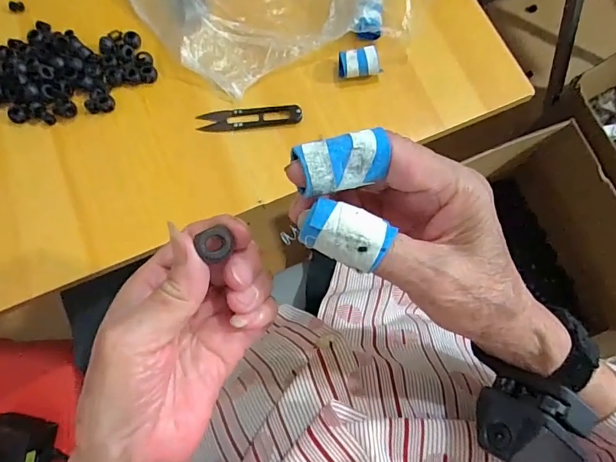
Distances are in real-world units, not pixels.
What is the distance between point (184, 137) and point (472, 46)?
12.15 inches

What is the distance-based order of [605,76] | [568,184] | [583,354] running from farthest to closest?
[605,76] > [568,184] > [583,354]

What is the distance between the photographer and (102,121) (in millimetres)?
431

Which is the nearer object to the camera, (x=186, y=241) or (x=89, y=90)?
(x=186, y=241)

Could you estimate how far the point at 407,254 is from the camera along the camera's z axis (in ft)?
0.590

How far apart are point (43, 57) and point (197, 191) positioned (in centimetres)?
21.5

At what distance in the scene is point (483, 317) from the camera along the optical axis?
0.622 ft

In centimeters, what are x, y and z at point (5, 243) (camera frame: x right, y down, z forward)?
(-28.4, 1.2, 40.0)

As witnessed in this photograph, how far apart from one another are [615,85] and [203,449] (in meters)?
0.964

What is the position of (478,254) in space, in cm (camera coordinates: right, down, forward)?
(7.2, 1.0, 18.3)

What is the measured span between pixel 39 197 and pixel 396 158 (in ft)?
1.240

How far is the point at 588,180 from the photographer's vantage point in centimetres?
71.6

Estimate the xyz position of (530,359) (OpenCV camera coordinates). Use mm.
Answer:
(110, 64, 212)

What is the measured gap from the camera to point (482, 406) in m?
0.210

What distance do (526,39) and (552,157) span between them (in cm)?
38.0

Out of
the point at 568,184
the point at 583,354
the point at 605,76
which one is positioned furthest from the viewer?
the point at 605,76

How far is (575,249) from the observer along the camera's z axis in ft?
2.637

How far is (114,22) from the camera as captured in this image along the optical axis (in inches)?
17.94

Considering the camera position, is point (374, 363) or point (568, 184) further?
point (568, 184)

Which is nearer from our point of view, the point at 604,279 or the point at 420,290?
the point at 420,290

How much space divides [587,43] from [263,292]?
1161 mm

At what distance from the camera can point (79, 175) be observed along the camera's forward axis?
0.416 meters

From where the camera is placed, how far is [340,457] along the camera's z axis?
220 millimetres
